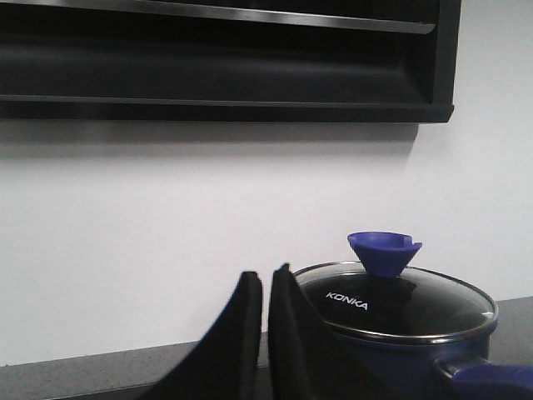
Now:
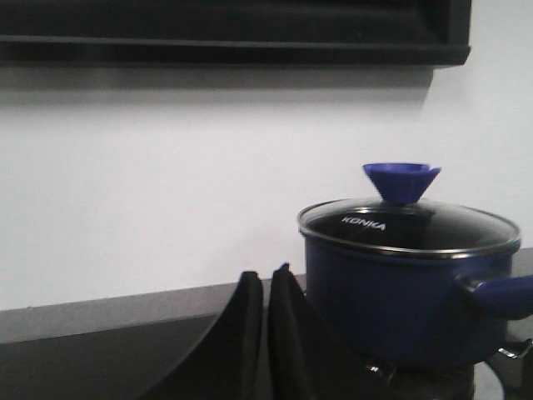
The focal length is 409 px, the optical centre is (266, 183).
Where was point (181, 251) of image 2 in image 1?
[166, 305]
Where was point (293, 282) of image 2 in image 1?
on the gripper
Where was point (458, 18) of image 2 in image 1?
[440, 80]
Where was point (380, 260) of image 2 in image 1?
[362, 343]
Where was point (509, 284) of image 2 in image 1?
[484, 375]
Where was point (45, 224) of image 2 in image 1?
[28, 279]
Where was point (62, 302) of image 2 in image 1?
[42, 359]
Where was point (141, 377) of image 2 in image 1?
out of view
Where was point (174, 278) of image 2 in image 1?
[158, 334]
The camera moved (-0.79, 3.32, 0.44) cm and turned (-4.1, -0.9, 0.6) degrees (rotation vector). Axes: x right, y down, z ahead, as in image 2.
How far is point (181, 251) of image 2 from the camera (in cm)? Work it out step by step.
Same point in image 1: (166, 305)
Lens distortion: small
Corrected for the turn = (166, 305) rotated by (4.1, 0.9, -0.6) degrees = (176, 274)
Disparity in y = 274 - 251 = 23 px
Pixels from centre = 274 - 183 = 91 px
Depth = (focal length × move down - pixels from centre × move ahead) / disparity = (409 × 3.32 - 91 × 0.44) / 23 = (1357.88 - 40.04) / 23 = 1317.84 / 23 = 57.3 cm
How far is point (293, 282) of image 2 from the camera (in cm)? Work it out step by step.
Same point in image 1: it moves with the camera, so can't triangulate
Depth ≈ 10.2 cm
